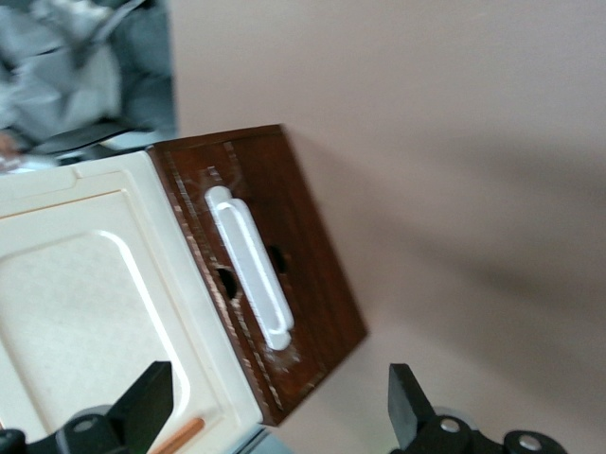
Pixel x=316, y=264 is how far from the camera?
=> 53.1 cm
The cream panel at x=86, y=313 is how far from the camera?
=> 33.7 cm
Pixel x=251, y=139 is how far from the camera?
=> 49.7 cm
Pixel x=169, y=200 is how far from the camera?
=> 40.8 cm
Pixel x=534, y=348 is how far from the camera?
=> 42.4 cm
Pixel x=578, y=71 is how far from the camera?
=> 31.3 cm
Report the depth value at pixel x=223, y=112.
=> 61.4 cm
